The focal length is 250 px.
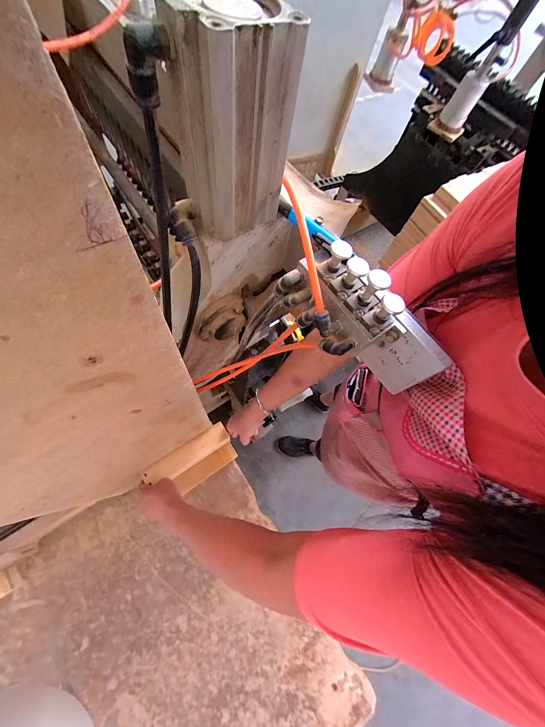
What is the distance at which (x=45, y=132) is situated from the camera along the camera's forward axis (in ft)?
0.201

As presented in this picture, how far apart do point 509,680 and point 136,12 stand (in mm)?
763

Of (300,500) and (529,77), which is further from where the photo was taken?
(529,77)

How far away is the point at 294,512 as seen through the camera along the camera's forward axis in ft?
3.659

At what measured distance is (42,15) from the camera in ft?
1.558

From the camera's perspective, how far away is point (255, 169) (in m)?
0.191

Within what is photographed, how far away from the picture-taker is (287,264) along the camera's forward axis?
12.94 inches

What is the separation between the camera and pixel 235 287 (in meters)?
0.299

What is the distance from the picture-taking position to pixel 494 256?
204mm

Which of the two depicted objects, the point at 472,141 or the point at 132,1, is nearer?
the point at 132,1

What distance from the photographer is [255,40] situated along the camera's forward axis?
0.428ft

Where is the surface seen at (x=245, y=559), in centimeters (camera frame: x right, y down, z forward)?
(-3.3, 23.7, 30.3)

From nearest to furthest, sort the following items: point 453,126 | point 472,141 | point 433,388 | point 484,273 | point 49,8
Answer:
point 484,273 → point 433,388 → point 49,8 → point 453,126 → point 472,141

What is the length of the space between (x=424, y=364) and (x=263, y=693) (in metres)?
0.718

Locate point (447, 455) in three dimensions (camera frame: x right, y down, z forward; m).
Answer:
(0.150, 0.079, 0.215)

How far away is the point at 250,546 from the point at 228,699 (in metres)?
0.459

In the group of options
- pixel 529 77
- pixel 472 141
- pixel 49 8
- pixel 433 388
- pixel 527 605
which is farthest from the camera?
pixel 529 77

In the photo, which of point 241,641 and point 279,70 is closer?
point 279,70

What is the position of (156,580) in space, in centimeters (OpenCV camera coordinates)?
(-25.1, 47.0, 54.2)

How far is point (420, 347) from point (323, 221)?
154 millimetres

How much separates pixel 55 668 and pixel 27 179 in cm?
82.5

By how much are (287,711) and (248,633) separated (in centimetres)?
13.9

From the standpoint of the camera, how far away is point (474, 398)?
0.204 meters
